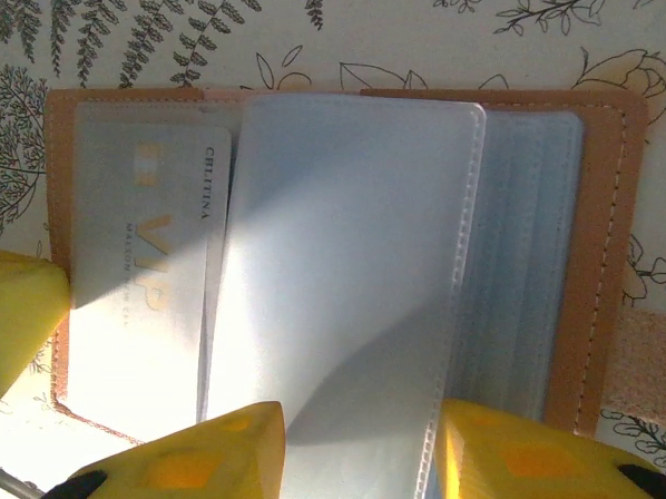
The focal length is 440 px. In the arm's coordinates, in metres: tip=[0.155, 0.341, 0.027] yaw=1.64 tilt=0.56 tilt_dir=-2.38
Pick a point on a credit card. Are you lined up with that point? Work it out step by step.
Credit card: at (139, 271)
Where the gripper would land: (359, 423)
Gap right in the picture: about -0.066 m
Gap up in the picture: about 0.034 m
Picture right, in the arm's axes = (cos(yaw), sin(yaw)) = (cos(1.64), sin(1.64)) = (-0.069, 0.998)
Picture up, in the arm's axes = (-sin(yaw), cos(yaw)) = (-0.998, -0.069)
Move = gap right * picture right + gap up * picture up = -0.066 * (-0.069, 0.998) + 0.034 * (-0.998, -0.069) = (-0.029, -0.068) m
Goal = tip + move = (0.155, 0.341) + (-0.029, -0.068) = (0.126, 0.273) m
Length of the move = sqrt((-0.029)^2 + (-0.068)^2) = 0.074 m
Lined up (within 0.02 m)? 0.074 >= 0.02, so no
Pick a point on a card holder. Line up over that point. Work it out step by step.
Card holder: at (600, 247)
Where the gripper would land: (359, 423)
Gap right in the picture: about 0.048 m
Gap up in the picture: about 0.037 m
Picture right, in the arm's axes = (cos(yaw), sin(yaw)) = (cos(1.64), sin(1.64)) = (-0.069, 0.998)
Picture up, in the arm's axes = (-sin(yaw), cos(yaw)) = (-0.998, -0.069)
Move = gap right * picture right + gap up * picture up = 0.048 * (-0.069, 0.998) + 0.037 * (-0.998, -0.069) = (-0.040, 0.045) m
Goal = tip + move = (0.155, 0.341) + (-0.040, 0.045) = (0.115, 0.386) m
Length of the move = sqrt((-0.040)^2 + 0.045^2) = 0.060 m
Already lined up (within 0.02 m)? 0.060 >= 0.02, so no
